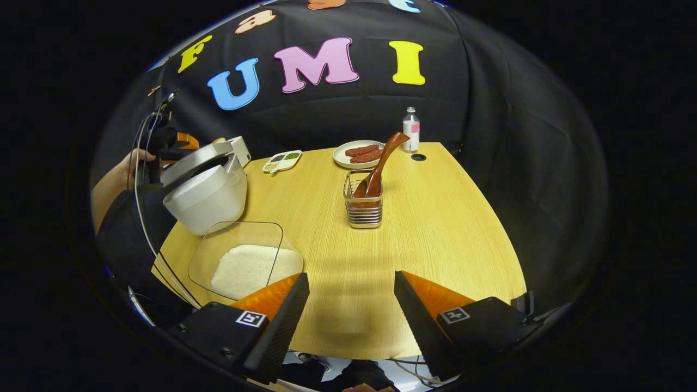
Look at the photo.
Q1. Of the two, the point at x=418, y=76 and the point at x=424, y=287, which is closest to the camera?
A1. point at x=424, y=287

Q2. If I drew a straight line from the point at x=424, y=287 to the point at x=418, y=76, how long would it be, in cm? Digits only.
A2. 93.5

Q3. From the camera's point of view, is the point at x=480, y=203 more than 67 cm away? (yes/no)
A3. No

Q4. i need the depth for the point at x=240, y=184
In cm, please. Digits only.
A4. 46.5

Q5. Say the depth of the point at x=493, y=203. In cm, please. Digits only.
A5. 69.9

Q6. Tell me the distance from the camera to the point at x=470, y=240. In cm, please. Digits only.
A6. 31.1

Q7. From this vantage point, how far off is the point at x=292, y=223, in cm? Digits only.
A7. 42.8

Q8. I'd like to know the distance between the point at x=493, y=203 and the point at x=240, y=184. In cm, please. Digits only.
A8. 114.9

